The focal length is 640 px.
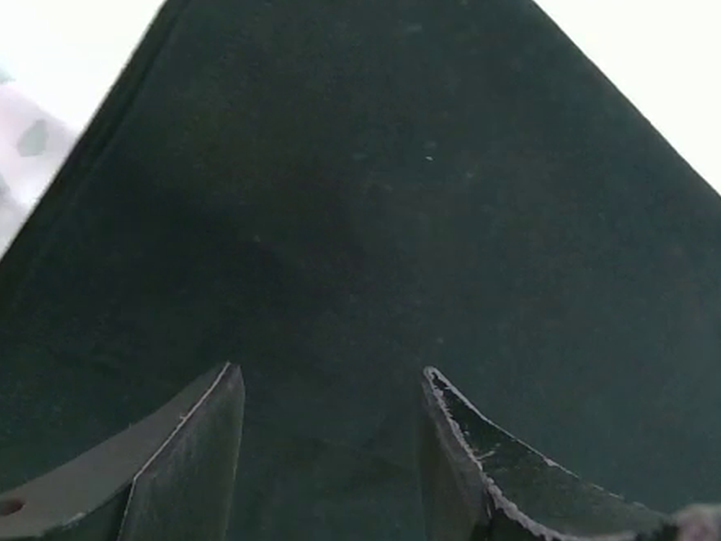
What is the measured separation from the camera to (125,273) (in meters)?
0.168

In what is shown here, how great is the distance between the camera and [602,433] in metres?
0.250

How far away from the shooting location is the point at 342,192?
18.0cm

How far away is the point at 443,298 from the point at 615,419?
10.0cm

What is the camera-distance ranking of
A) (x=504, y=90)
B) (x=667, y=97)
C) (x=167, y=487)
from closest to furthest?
(x=167, y=487)
(x=504, y=90)
(x=667, y=97)

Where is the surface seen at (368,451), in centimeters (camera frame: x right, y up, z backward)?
(0.3, -6.1, -21.5)

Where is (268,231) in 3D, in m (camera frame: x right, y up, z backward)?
(-0.025, 0.011, -0.177)

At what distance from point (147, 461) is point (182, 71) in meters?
0.103

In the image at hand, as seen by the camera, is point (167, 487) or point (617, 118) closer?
point (167, 487)

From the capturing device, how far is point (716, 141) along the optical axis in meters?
0.222

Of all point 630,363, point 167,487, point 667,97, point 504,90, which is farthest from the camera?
point 630,363

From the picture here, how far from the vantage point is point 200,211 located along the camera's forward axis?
169mm

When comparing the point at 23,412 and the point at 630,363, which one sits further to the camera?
the point at 630,363

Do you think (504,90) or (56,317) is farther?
(504,90)

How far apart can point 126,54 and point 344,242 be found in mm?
75

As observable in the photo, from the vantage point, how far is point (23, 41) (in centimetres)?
14.5

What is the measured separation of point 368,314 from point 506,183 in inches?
2.31

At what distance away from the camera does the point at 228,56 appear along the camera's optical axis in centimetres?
15.9

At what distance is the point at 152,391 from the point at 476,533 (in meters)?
0.130

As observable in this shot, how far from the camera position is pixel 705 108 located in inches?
8.50

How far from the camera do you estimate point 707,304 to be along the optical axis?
0.246 m

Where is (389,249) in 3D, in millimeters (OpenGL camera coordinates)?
(9, 6, -191)

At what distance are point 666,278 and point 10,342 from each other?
0.708 ft
